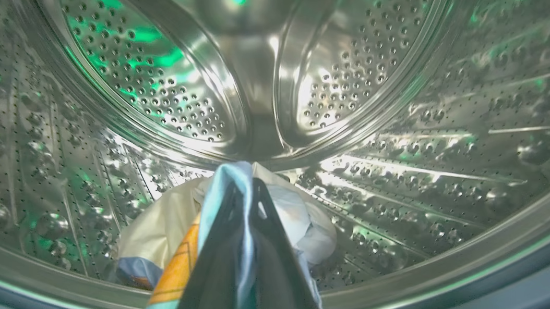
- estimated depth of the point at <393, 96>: 0.307 metres.
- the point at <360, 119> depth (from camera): 0.332 metres.
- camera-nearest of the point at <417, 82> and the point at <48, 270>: The point at <48, 270>.
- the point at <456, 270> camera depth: 0.151 metres.
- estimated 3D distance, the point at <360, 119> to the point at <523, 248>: 0.221 metres.
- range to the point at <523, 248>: 0.130 metres.
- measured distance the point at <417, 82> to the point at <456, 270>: 0.210 metres.
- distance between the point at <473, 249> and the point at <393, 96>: 0.199 metres.
